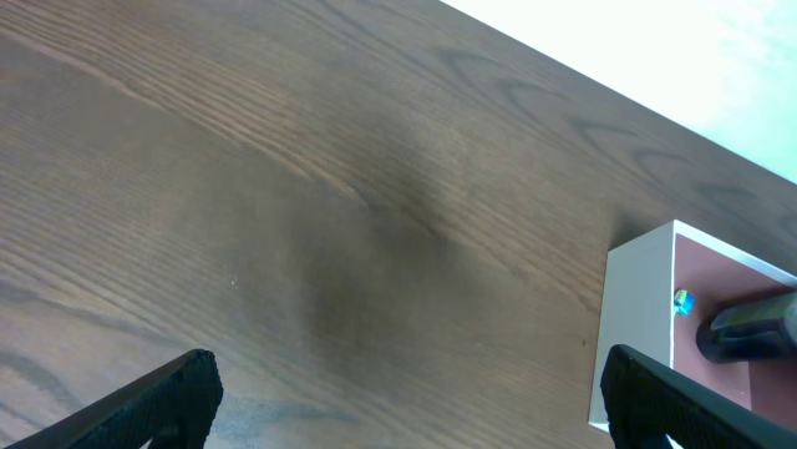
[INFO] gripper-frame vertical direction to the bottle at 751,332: Down.
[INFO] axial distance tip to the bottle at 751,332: 0.218 metres.
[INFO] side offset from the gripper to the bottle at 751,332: 0.323 metres right.
